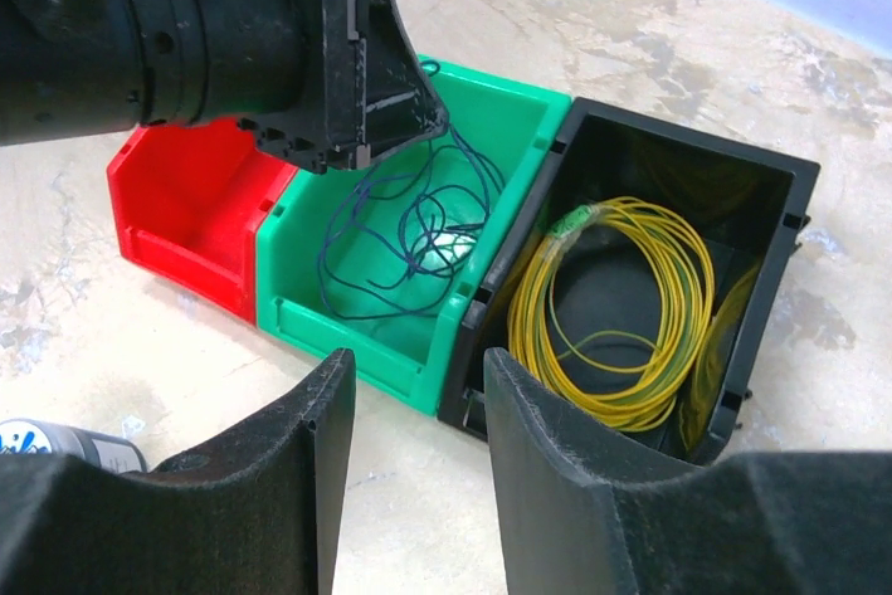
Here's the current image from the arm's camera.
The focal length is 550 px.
From the tips of the fingers, how far is it to the black bin at (775,269)? Give it in metres. Just the number.
0.179
